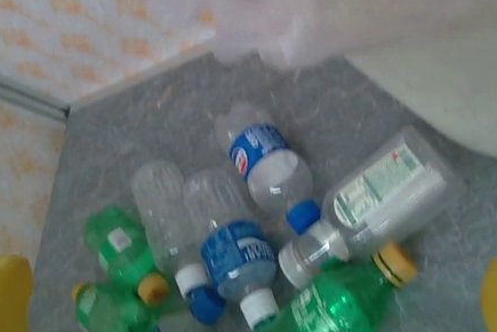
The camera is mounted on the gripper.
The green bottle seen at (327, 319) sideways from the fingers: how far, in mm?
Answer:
It's 52 mm right.
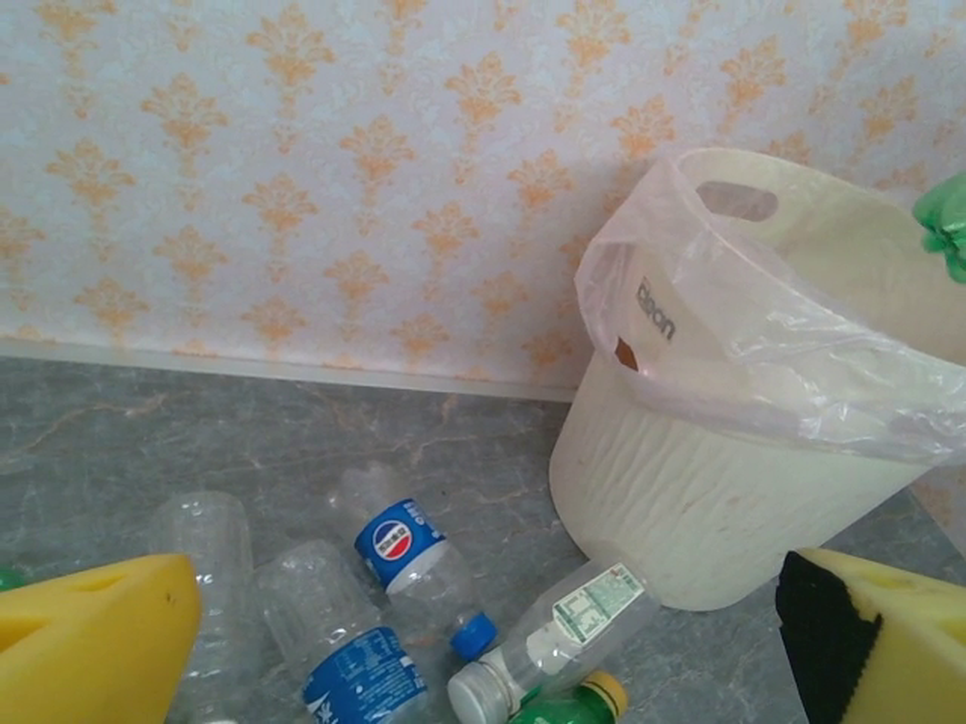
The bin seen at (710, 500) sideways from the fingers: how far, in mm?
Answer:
It's 152 mm right.
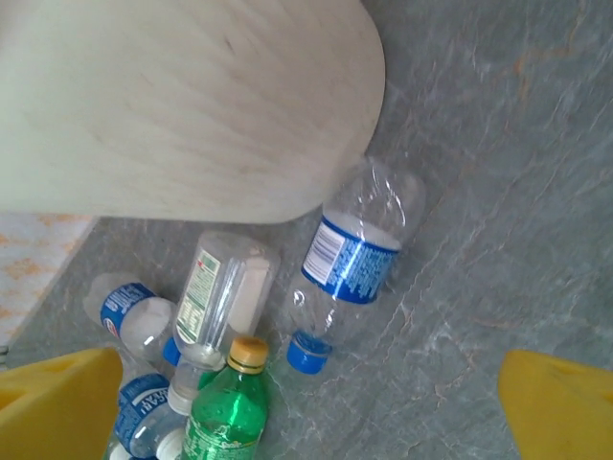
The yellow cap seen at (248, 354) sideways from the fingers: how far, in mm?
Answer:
It's 49 mm left.
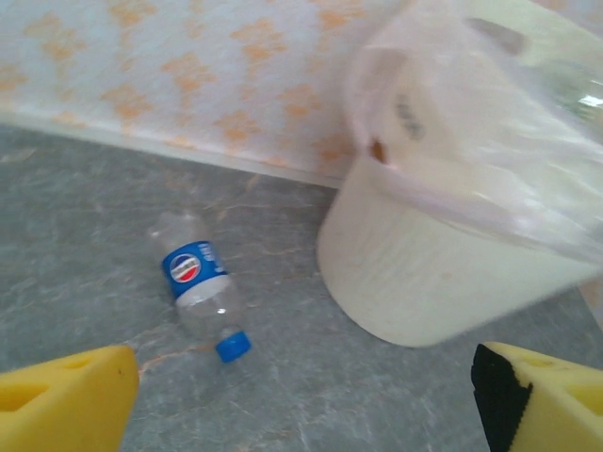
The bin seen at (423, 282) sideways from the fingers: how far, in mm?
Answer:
It's 108 mm right.
